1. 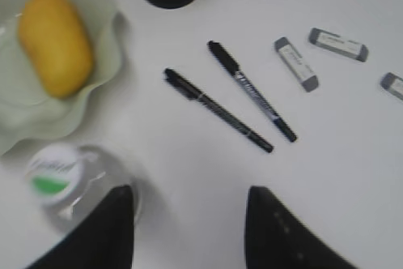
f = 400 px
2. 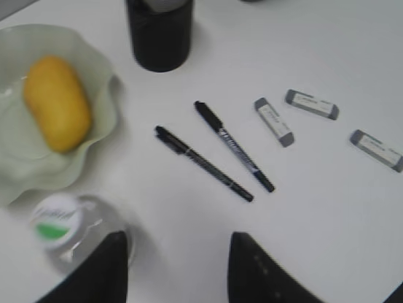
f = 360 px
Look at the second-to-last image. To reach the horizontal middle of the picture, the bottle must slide right.
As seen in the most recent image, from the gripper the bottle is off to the left.
